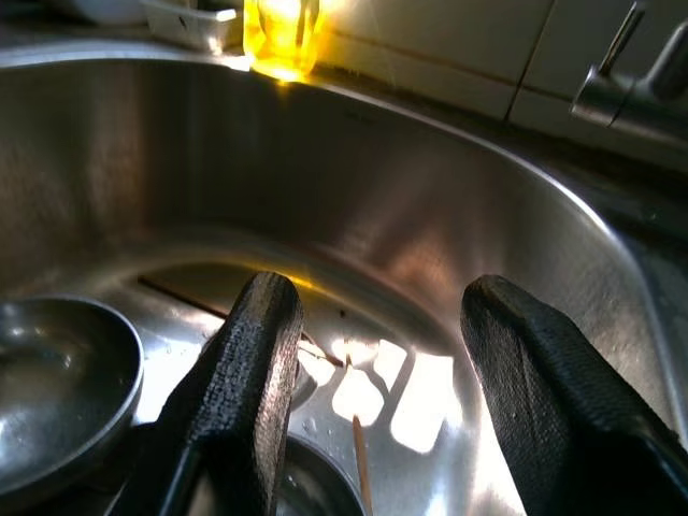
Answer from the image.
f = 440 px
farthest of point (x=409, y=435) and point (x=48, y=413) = Point (x=409, y=435).
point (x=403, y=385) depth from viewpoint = 39cm.
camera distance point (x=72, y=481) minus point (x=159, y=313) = -15cm.
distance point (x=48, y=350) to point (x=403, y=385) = 28cm.
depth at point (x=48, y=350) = 32cm.
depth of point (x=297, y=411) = 36cm.
